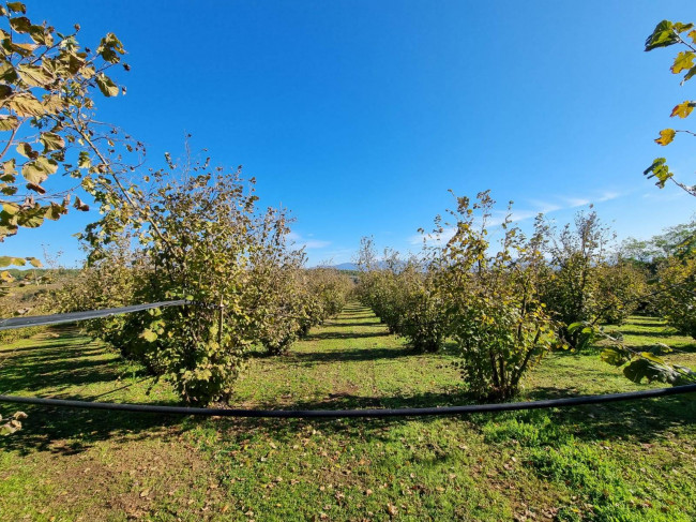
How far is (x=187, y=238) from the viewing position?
5.37 m

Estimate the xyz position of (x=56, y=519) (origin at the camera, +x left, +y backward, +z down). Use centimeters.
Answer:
(350, -366, 310)

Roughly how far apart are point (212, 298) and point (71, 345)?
676 inches

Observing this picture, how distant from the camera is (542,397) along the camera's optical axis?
6.81m

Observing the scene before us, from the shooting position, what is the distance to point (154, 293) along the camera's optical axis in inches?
214

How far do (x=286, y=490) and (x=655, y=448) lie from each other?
18.0ft

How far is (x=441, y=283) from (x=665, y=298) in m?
12.3

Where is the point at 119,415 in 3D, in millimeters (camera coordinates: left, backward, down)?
(4829, -6445, 3257)

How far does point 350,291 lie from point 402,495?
4286 cm

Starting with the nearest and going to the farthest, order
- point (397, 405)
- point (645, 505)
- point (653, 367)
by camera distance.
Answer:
1. point (653, 367)
2. point (645, 505)
3. point (397, 405)

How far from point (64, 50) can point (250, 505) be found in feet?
15.7

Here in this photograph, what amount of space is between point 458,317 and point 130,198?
598 centimetres

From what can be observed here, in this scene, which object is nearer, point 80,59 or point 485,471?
point 80,59

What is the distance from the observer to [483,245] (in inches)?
239

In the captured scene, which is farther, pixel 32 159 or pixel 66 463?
pixel 66 463

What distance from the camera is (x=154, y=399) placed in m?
7.30

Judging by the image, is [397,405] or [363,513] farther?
[397,405]

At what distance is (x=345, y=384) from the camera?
856cm

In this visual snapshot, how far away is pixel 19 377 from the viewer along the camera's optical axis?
972cm

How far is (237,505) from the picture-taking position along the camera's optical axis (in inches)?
152

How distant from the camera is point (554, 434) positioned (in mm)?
5051

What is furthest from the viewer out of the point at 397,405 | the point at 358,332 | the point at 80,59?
the point at 358,332

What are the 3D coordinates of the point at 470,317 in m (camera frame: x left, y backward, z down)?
(-2.41, -5.99, 1.11)
